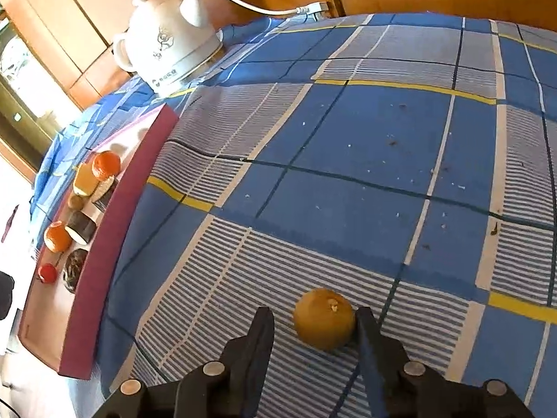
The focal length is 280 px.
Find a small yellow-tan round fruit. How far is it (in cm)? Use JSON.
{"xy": [323, 315], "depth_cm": 11.0}
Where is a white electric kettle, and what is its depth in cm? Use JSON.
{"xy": [170, 42], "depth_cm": 30.5}
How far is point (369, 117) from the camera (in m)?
0.193
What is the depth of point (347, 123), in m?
0.196
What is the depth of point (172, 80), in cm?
35.8
